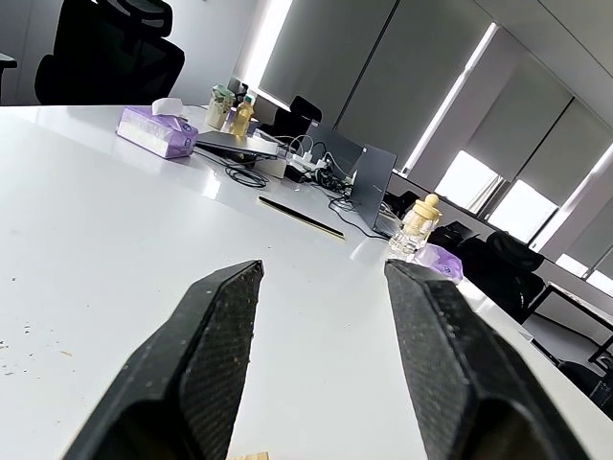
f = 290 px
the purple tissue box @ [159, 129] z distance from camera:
53.3 centimeters.
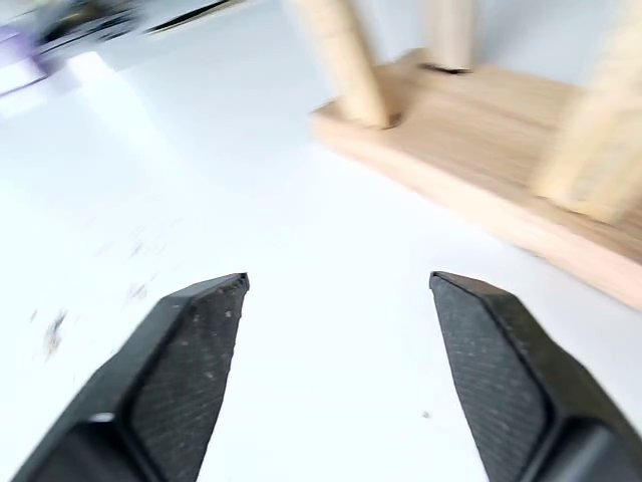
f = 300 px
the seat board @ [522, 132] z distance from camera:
19.4 centimeters.
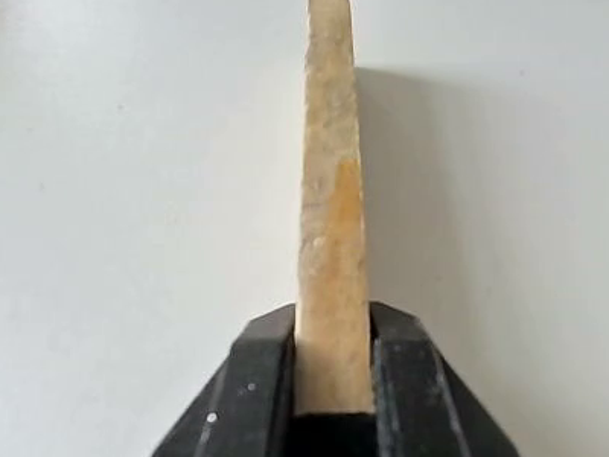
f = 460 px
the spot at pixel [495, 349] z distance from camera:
10.1 centimeters.
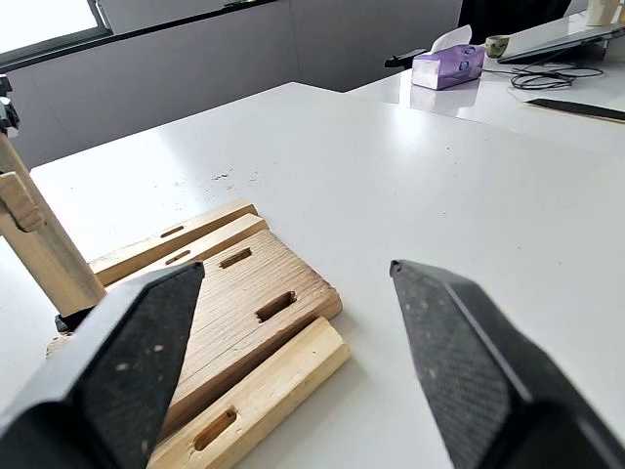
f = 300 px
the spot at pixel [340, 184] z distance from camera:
43.2 centimeters.
